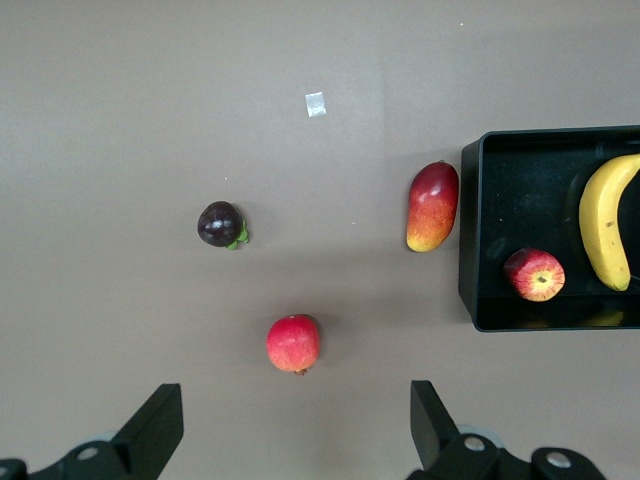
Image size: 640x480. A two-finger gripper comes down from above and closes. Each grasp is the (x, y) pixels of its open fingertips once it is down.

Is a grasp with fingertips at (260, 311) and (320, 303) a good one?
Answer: No

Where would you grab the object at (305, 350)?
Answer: [[263, 333], [324, 350]]

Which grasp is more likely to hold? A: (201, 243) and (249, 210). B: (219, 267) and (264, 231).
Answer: A

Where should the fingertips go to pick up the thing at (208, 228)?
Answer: [[208, 197], [237, 250]]

